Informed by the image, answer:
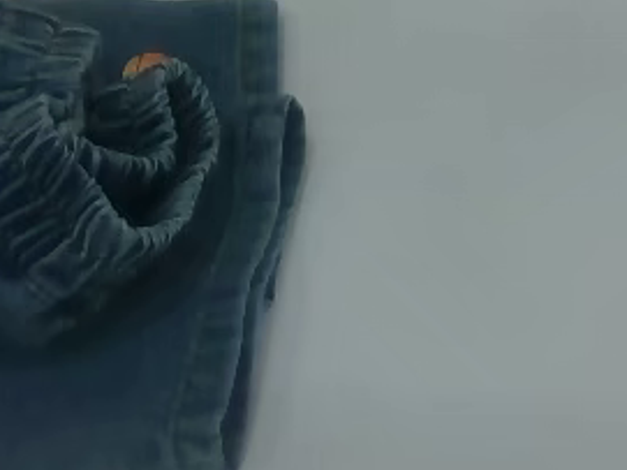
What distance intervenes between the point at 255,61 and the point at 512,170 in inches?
4.67

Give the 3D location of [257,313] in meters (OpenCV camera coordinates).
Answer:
(-0.020, 0.028, 0.506)

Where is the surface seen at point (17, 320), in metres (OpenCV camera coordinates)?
(-0.101, 0.029, 0.484)

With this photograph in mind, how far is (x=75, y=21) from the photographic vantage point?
58.8cm

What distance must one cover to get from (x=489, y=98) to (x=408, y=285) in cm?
10.0

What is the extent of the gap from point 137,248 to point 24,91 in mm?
85

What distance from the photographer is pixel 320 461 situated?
0.475m

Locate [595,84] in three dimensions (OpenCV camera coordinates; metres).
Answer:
(0.114, -0.061, 0.568)

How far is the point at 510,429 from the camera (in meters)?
0.473

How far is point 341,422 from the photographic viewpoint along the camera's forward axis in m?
0.483

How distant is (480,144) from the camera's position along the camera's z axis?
0.555 metres

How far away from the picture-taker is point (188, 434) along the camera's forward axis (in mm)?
470

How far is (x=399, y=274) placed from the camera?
1.702 ft

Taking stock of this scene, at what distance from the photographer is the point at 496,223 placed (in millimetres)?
529

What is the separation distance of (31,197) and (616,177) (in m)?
0.219

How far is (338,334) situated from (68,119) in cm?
12.4

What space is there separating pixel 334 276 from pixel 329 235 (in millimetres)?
20

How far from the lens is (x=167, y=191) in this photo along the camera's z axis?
50.6cm
